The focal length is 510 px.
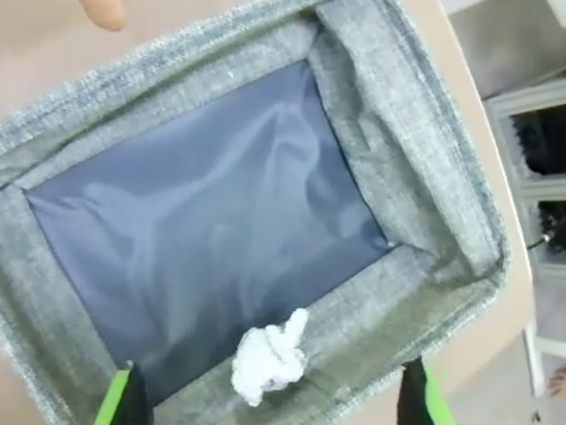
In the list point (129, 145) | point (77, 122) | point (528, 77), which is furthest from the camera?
point (528, 77)

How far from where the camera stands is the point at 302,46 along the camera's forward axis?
0.341 meters

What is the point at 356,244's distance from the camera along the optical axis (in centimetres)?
36.6

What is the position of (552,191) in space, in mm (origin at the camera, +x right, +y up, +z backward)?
(797, 74, -1365)

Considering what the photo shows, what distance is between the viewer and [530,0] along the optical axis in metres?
1.720

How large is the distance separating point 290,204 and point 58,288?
16.0 centimetres

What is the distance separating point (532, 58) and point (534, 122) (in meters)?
0.444

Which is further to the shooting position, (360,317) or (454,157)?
(360,317)

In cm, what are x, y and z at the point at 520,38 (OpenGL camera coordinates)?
(87.6, 64.8, -166.7)

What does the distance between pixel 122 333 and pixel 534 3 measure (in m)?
2.017

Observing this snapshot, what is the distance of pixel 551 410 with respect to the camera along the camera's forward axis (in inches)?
69.83

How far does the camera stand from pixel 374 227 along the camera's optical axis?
0.373 meters

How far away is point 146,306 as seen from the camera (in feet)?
0.993

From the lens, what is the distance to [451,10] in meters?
1.438

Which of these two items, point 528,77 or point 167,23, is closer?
point 167,23

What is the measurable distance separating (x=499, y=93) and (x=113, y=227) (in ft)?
5.281

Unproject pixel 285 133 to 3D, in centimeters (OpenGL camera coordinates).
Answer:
(0.2, 5.3, -34.3)

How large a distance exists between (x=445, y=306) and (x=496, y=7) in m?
1.667

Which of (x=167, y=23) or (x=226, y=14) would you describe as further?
(x=167, y=23)

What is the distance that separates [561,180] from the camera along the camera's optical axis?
1.335 m

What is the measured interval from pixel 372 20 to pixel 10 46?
0.738 ft

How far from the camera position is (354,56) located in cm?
30.4

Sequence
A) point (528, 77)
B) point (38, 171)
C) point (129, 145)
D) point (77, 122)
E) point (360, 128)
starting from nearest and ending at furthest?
point (77, 122) < point (38, 171) < point (129, 145) < point (360, 128) < point (528, 77)
